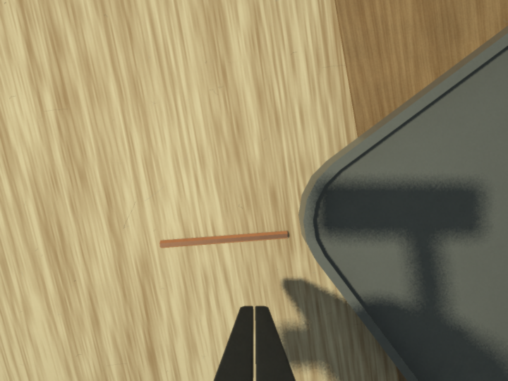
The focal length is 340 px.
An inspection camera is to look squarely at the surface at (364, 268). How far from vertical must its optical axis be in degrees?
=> ~0 degrees
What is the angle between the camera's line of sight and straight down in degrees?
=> ~9 degrees
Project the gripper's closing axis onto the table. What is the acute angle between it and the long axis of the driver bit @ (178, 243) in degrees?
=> ~4 degrees
